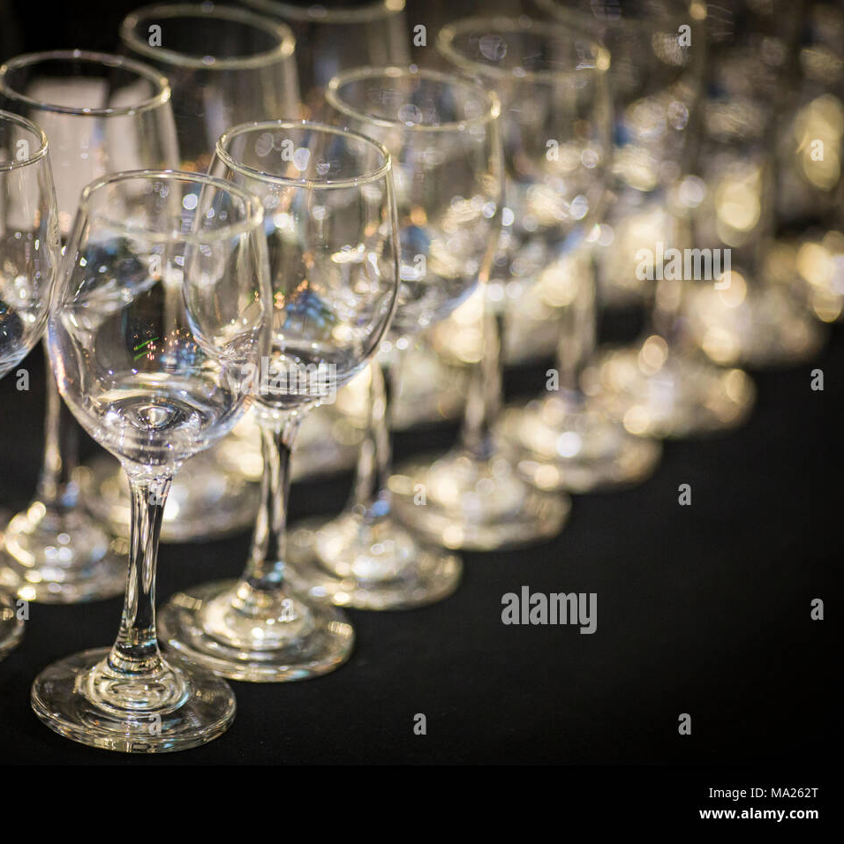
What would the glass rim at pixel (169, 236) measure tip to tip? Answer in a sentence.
The span of the glass rim at pixel (169, 236) along its longest direction is 0.058 m.
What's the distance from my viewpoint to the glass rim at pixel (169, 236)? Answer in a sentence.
The distance between the lens and the glass rim at pixel (169, 236) is 0.830 m.
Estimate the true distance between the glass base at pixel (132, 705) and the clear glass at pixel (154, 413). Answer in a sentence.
Between the glass base at pixel (132, 705) and the clear glass at pixel (154, 413), the distance is 0.105 m.
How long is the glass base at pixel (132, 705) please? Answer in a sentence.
In the real world, the longest dimension of the glass base at pixel (132, 705) is about 0.070 m.
